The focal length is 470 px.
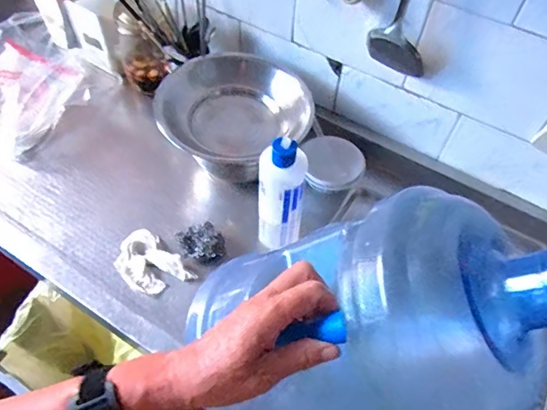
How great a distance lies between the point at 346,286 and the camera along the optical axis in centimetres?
34.9

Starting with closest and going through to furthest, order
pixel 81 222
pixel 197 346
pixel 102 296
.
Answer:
pixel 197 346, pixel 102 296, pixel 81 222

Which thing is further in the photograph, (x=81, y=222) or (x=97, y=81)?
(x=97, y=81)

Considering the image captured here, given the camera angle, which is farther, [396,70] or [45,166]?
[45,166]

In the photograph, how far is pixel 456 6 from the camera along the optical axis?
592 millimetres

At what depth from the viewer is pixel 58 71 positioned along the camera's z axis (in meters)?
0.84

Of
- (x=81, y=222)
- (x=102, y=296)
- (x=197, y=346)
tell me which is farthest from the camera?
(x=81, y=222)

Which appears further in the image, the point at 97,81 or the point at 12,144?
the point at 97,81

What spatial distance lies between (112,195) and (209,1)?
35.8 centimetres

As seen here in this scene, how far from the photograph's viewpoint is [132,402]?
0.34 metres

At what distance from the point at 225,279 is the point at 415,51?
411mm

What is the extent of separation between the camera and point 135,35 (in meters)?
0.80

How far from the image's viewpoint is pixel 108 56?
2.919 ft

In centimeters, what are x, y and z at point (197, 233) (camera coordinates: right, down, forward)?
(-11.5, 4.3, 70.2)

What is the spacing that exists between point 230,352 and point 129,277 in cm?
39.2

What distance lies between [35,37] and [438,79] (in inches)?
30.47

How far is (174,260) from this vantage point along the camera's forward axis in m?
0.70

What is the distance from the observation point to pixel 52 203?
76.1 cm

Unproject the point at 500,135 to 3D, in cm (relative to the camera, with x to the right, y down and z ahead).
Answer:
(33.0, -10.1, 68.3)

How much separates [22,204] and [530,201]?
0.82m

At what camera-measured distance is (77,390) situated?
1.143ft

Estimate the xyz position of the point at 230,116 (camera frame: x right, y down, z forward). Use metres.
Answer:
(-0.071, -0.147, 0.776)

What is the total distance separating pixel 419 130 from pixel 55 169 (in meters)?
0.61
